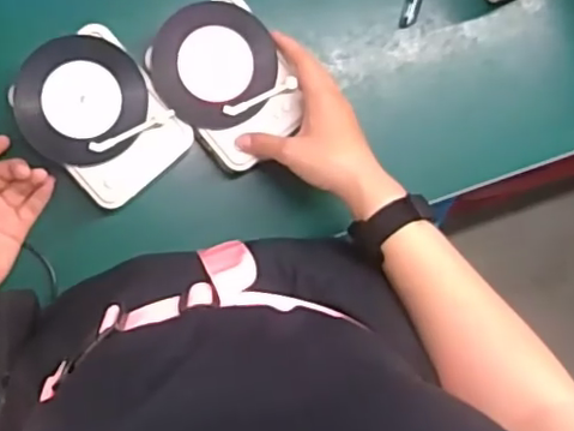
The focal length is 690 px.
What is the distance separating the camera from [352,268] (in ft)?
1.553

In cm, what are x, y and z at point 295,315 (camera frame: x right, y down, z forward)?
(0.4, 5.5, 39.0)

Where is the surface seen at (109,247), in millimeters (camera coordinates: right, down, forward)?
(-155, 28, 599)

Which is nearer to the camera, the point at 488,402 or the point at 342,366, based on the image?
the point at 342,366

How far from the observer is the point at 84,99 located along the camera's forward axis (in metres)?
0.539

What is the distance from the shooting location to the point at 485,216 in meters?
1.160

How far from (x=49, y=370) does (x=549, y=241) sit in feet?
4.621

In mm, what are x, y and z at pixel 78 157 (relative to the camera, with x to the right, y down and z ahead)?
(-164, -45, 536)

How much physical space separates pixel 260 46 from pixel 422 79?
0.170 meters

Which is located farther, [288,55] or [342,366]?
[288,55]

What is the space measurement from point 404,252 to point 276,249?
0.303 ft

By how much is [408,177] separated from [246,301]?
0.976 ft

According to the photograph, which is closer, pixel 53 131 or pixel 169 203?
pixel 53 131

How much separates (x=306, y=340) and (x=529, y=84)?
0.442 metres

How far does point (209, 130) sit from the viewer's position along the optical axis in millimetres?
563

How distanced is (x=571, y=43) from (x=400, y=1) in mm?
180

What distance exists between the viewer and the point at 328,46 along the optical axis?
0.626m

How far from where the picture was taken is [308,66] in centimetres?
54.6

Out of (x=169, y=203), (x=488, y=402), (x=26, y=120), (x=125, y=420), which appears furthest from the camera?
(x=169, y=203)

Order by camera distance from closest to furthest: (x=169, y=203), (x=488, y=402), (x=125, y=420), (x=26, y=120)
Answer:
1. (x=125, y=420)
2. (x=488, y=402)
3. (x=26, y=120)
4. (x=169, y=203)

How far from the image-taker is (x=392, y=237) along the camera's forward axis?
19.67 inches

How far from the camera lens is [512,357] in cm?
44.4

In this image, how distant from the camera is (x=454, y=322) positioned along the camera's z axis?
18.16 inches
